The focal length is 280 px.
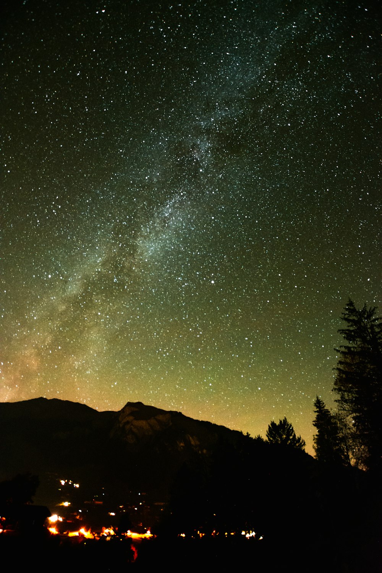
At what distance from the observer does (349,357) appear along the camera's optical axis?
19.2 meters

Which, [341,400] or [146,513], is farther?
[146,513]

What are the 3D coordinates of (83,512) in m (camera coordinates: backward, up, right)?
(-56.44, -45.81, -21.84)

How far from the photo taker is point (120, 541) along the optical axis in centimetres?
1200

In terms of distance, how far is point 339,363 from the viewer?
18.4 metres

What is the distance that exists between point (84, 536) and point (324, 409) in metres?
33.4

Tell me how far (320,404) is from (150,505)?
6005cm

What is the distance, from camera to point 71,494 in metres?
74.5

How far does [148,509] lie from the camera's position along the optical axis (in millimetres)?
65188

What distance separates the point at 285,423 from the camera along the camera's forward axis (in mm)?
24531

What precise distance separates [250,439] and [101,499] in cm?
7027

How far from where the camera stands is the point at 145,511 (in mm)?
62344

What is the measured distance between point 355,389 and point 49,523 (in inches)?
1595

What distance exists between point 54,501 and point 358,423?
77.1 metres

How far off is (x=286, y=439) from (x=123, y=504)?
66.3 meters

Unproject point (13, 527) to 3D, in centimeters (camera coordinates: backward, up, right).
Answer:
(-2848, -2469, -1819)

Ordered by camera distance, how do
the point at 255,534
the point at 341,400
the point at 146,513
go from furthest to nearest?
1. the point at 146,513
2. the point at 255,534
3. the point at 341,400

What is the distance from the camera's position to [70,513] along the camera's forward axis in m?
54.0

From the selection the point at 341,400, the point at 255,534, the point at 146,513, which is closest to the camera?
the point at 341,400

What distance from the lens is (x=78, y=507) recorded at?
59.8 meters

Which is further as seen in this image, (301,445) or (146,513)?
(146,513)

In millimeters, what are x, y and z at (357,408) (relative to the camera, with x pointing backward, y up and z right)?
(-16328, -7194, 9775)
